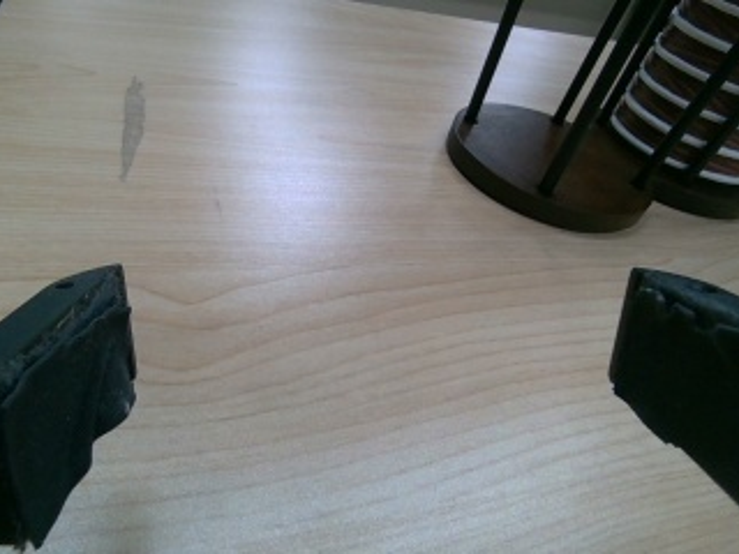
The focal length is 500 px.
(1) What's nearer the camera in this picture, pixel <264, 296> or pixel <15, 372>?
Solution: pixel <15, 372>
(2) Is pixel <158, 513> further away from the camera than pixel <737, 84>? Yes or no?
Solution: no
(3) Which is farther out, pixel <301, 220> or pixel <301, 382>?
Solution: pixel <301, 220>
